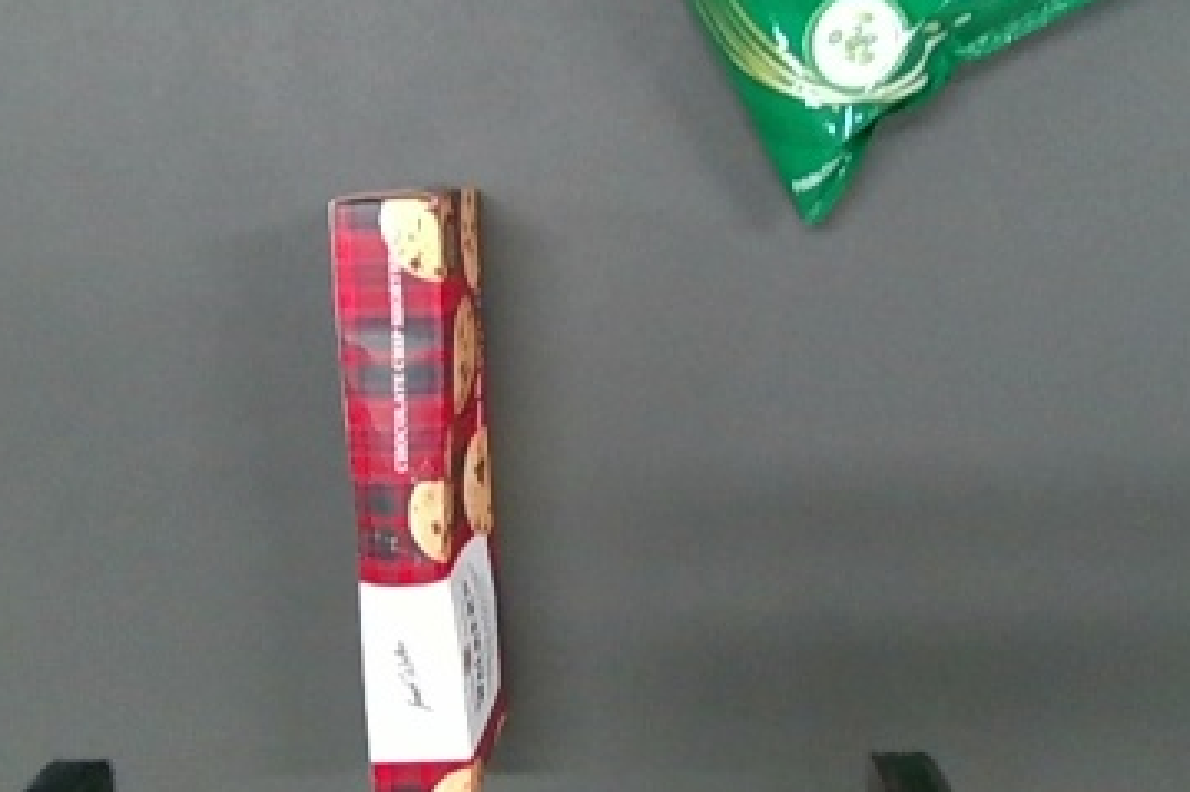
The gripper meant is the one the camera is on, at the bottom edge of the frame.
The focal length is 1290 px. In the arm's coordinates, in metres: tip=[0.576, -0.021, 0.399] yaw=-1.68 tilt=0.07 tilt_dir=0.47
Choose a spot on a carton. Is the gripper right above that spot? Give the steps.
Carton: at (419, 498)
Where the gripper would land: (579, 370)
Error right in the image ≈ -0.057 m
Error up in the image ≈ -0.036 m
Image right, in the arm's axes = (cos(yaw), sin(yaw)) = (cos(-1.68), sin(-1.68)) = (-0.109, -0.994)
Image up, in the arm's axes = (-sin(yaw), cos(yaw)) = (0.994, -0.109)
Move = error right × image right + error up × image up = -0.057 × (-0.109, -0.994) + (-0.036) × (0.994, -0.109) = (-0.030, 0.061) m
Goal = tip + move = (0.576, -0.021) + (-0.030, 0.061) = (0.546, 0.040) m
Length of the move = √((-0.030)² + 0.061²) = 0.068 m
Lined up (within 0.02 m)? 0.068 ≥ 0.02, so no
